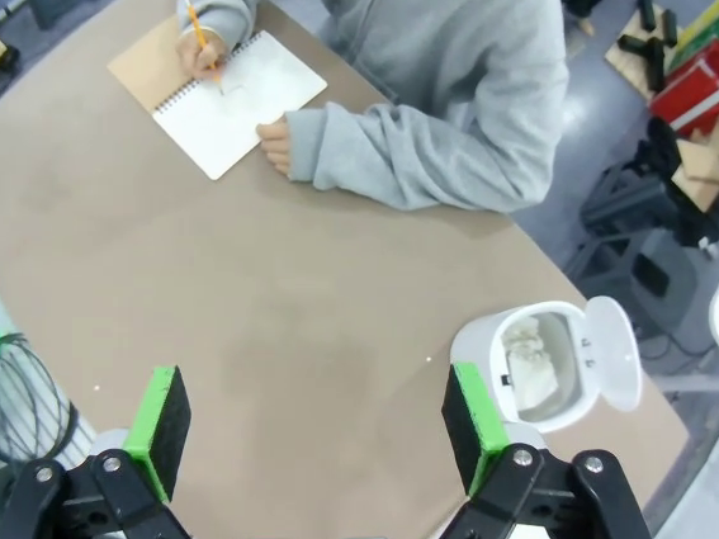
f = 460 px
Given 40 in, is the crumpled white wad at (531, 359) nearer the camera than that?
Yes
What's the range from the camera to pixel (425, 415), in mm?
~549 mm
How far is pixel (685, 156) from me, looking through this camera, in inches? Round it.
~46 in
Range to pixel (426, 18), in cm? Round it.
~52 cm
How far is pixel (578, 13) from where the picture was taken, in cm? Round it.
~174 cm
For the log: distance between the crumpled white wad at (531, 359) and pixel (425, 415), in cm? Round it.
~15 cm
